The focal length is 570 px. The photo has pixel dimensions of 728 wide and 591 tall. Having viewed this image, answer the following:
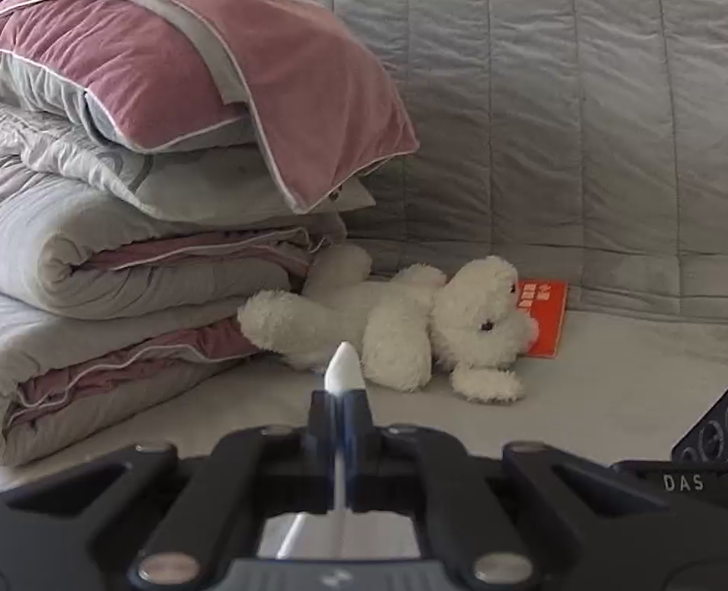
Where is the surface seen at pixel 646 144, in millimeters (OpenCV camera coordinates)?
(391, -202, 698)

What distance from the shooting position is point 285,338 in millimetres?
562

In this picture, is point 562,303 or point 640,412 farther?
point 562,303

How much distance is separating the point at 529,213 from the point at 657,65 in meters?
0.290

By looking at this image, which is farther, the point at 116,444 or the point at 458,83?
the point at 458,83

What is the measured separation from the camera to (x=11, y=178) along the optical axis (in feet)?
1.862

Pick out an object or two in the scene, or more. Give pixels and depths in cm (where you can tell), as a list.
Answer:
- quilted grey headboard [609,97]: 71.4 cm
- white plush toy [418,322]: 58.6 cm
- white cloth [344,369]
- red card [544,306]: 69.8 cm

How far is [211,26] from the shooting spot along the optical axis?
42.2 cm

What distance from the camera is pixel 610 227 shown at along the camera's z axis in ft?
2.419

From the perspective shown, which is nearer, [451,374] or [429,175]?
[451,374]

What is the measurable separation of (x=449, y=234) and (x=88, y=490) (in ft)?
2.608

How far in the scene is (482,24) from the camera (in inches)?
30.94

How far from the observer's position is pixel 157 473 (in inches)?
3.34

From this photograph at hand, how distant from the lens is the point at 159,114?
1.282 feet

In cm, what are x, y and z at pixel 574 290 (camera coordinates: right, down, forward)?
(28.4, -0.5, 73.7)

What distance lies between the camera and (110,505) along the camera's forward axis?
7.4 cm

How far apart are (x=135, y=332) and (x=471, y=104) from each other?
0.569m

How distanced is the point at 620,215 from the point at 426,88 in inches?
13.63
